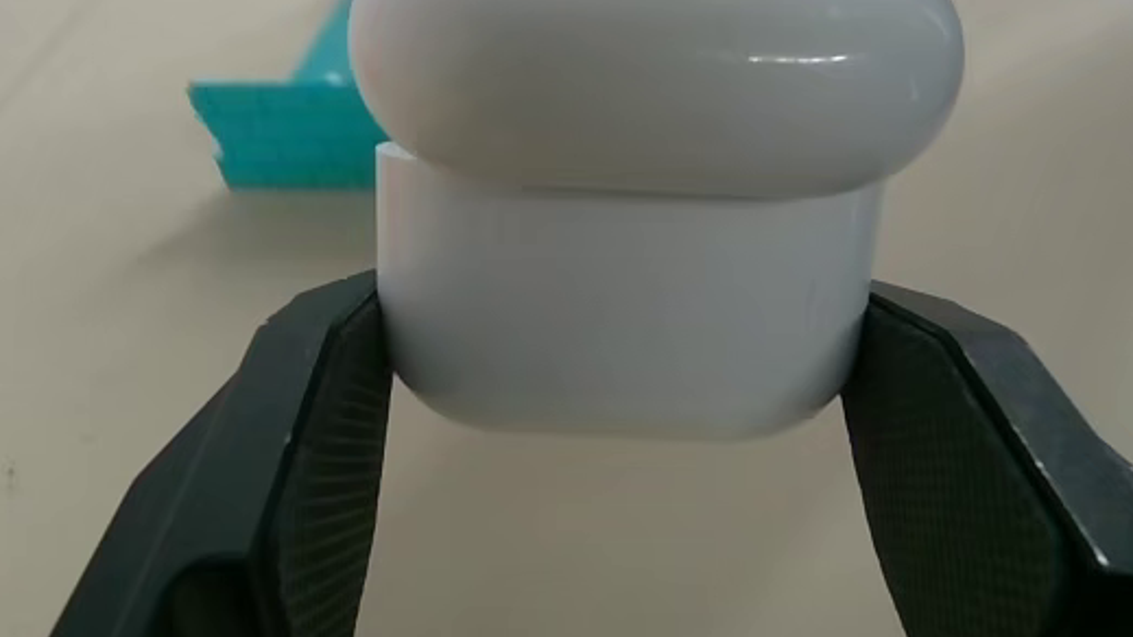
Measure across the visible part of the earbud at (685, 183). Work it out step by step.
Physical size ≈ 4.9 cm
Opposite edges: (378, 168), (879, 193)
Size in pixels = √((879 − 378)² + (193 − 168)²) = 502 px
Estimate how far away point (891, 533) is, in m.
0.08
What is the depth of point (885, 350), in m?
0.09
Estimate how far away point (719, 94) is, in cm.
7.1
